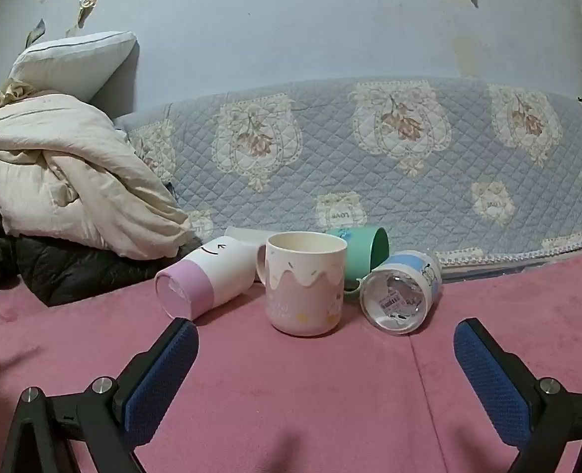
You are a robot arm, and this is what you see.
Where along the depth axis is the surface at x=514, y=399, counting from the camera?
Approximately 5.6 centimeters.
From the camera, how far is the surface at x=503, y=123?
Close to 47.9 centimeters.
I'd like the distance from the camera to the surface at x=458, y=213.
About 48.7 centimeters from the camera.
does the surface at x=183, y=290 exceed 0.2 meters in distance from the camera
yes
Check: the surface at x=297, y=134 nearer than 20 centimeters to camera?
no
